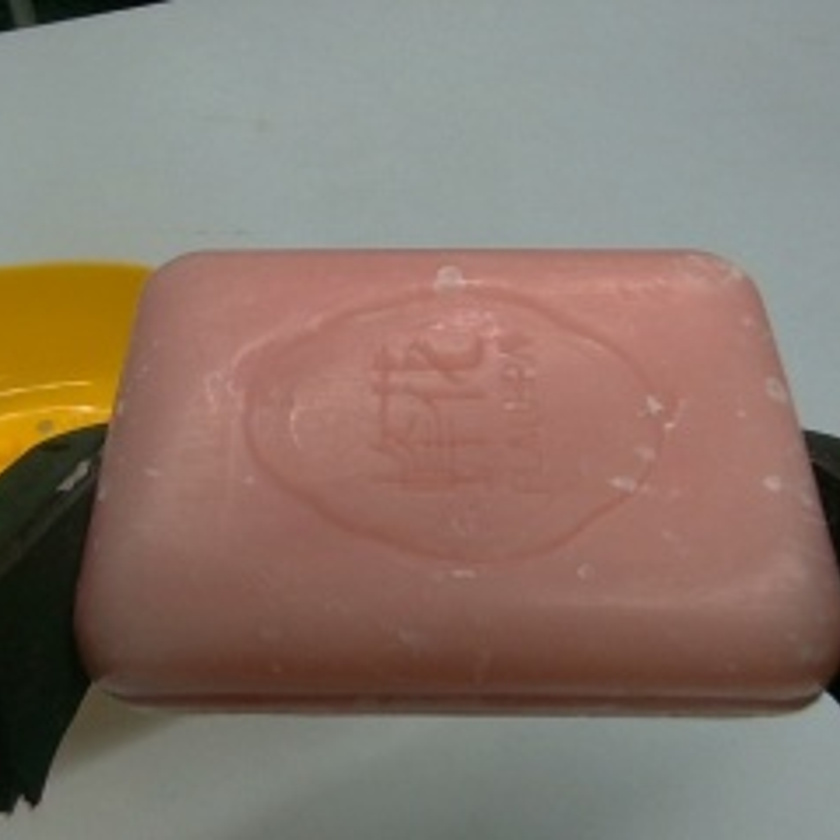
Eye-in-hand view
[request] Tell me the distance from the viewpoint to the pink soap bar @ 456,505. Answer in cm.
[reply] 7.4 centimeters.
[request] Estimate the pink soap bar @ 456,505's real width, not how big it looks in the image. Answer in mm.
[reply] 49 millimeters.
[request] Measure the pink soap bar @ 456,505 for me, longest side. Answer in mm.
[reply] 72 millimeters.
